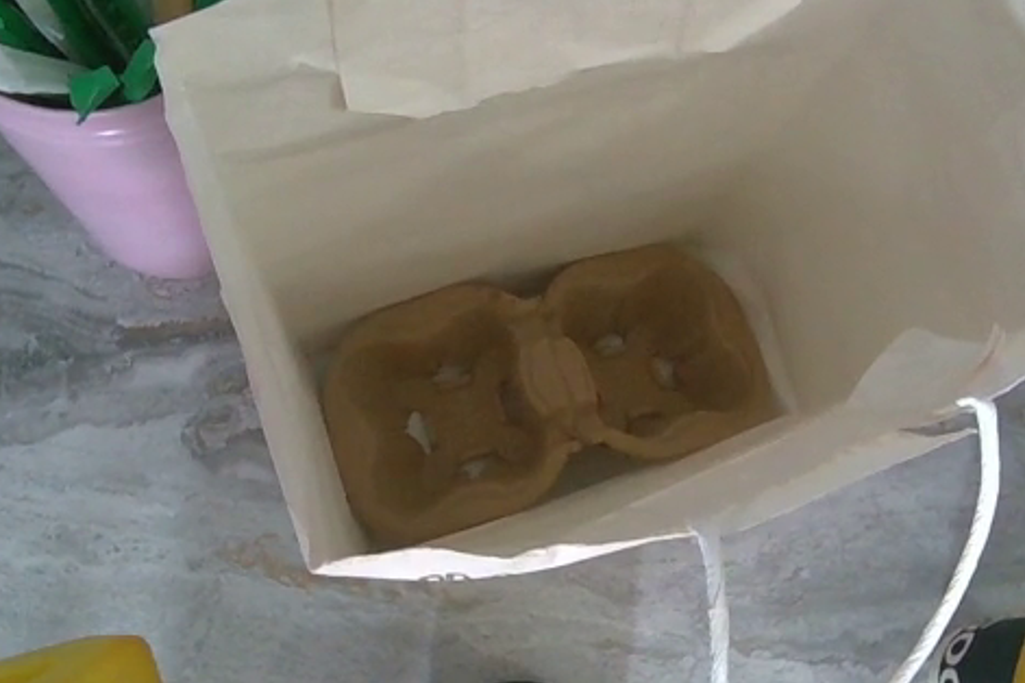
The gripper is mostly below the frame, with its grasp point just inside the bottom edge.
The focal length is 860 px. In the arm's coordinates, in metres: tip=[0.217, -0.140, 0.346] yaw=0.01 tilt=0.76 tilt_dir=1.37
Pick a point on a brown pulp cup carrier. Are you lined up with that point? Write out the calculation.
Brown pulp cup carrier: at (549, 379)
Spot straight below the gripper: (446, 630)
Gap right in the image ≈ 0.038 m
Gap up in the image ≈ 0.106 m
Image right, in the arm's axes = (cos(yaw), sin(yaw)) = (cos(0.01), sin(0.01)) = (1.000, 0.010)
Image up, in the arm's axes = (-sin(yaw), cos(yaw)) = (-0.010, 1.000)
Move = gap right × image right + gap up × image up = 0.038 × (1.000, 0.010) + 0.106 × (-0.010, 1.000) = (0.037, 0.106) m
Target = tip + move = (0.217, -0.140) + (0.037, 0.106) = (0.254, -0.034) m
Length of the move = √(0.037² + 0.106²) = 0.112 m
Lined up (within 0.02 m)? 0.112 ≥ 0.02, so no
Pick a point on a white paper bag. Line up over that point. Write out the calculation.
White paper bag: at (582, 96)
Spot straight below the gripper: (446, 630)
Gap right in the image ≈ 0.026 m
Gap up in the image ≈ 0.158 m
Image right, in the arm's axes = (cos(yaw), sin(yaw)) = (cos(0.01), sin(0.01)) = (1.000, 0.010)
Image up, in the arm's axes = (-sin(yaw), cos(yaw)) = (-0.010, 1.000)
Move = gap right × image right + gap up × image up = 0.026 × (1.000, 0.010) + 0.158 × (-0.010, 1.000) = (0.024, 0.158) m
Target = tip + move = (0.217, -0.140) + (0.024, 0.158) = (0.241, 0.018) m
Length of the move = √(0.024² + 0.158²) = 0.160 m
Already lined up (within 0.02 m)? 0.160 ≥ 0.02, so no
